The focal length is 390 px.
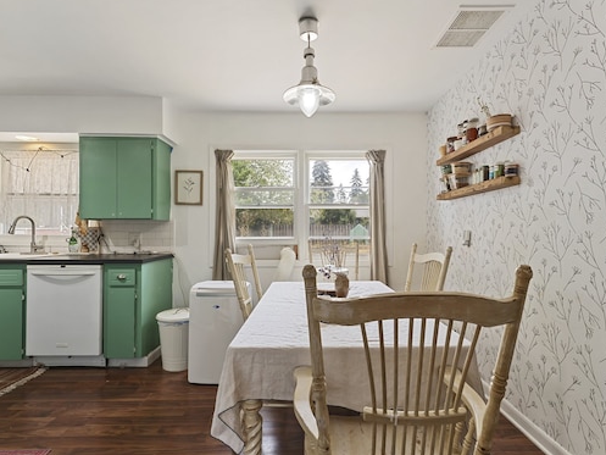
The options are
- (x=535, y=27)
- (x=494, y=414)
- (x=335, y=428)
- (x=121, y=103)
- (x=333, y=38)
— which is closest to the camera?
(x=494, y=414)

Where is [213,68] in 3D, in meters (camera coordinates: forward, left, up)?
(3.12, 0.71, 1.27)

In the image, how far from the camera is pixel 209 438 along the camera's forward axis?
223cm

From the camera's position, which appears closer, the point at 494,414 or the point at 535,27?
the point at 494,414

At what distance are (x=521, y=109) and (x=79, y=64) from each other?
10.5ft

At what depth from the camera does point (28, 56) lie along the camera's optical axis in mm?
2945

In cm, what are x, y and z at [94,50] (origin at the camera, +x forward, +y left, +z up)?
(283, 150, 128)

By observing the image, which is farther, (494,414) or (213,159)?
(213,159)

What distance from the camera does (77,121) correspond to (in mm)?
3744

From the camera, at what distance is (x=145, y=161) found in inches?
149

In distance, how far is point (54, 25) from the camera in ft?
8.17

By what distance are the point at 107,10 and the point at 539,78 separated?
255 cm

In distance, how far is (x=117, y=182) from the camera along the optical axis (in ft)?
12.3

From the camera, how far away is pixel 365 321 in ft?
2.97

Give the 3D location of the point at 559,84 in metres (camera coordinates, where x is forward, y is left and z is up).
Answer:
(2.02, -1.35, 0.75)

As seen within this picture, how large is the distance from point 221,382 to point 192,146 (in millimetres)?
3242

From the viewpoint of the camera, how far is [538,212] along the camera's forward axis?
2.20m

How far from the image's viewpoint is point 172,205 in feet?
13.6

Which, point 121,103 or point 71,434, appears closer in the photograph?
point 71,434

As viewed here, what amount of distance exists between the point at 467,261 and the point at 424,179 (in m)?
1.31

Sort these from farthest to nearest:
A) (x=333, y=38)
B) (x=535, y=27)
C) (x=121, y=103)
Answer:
(x=121, y=103)
(x=333, y=38)
(x=535, y=27)

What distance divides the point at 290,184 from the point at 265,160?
39 cm

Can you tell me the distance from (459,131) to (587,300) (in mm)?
1735
